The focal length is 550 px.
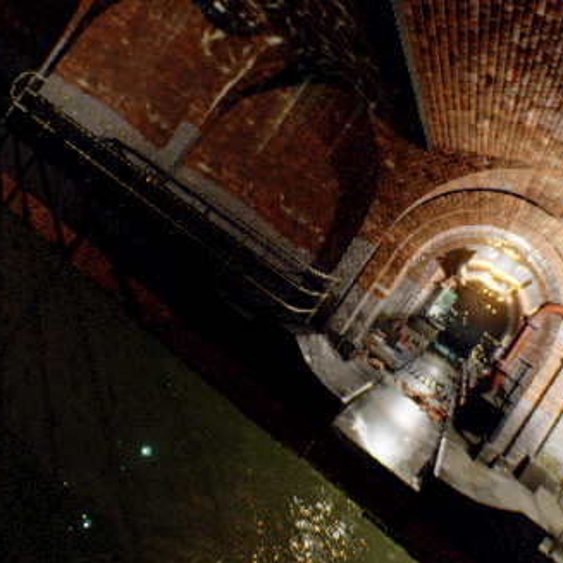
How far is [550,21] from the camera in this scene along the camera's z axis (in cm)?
444

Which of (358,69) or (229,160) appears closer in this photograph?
(358,69)

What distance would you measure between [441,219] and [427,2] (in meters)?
6.33

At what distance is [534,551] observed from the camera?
7992 millimetres

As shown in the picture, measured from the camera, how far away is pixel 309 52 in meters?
10.6

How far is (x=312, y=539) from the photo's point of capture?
30.6ft

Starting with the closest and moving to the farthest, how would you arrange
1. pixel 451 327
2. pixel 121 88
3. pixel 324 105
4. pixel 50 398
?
1. pixel 50 398
2. pixel 324 105
3. pixel 121 88
4. pixel 451 327

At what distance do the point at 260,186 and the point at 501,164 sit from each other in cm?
537

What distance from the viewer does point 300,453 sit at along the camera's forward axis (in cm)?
929

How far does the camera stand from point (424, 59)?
6.35m

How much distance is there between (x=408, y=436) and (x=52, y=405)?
6.44 meters

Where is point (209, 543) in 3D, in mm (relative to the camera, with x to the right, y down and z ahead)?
(-1081, 4101, 9704)

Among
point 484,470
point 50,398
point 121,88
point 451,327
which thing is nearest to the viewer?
point 484,470

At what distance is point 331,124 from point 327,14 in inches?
163

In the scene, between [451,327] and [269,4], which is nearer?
[269,4]

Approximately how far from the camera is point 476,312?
128 ft

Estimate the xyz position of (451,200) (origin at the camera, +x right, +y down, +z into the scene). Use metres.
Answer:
(3.48, -1.67, 10.73)

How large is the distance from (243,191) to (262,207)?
60cm

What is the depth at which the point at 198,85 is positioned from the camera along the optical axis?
42.6 feet

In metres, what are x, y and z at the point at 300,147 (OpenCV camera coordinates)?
(0.46, -3.05, 12.02)

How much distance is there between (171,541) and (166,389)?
7.78ft

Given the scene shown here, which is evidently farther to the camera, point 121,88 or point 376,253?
point 121,88

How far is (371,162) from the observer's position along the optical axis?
11.5 m
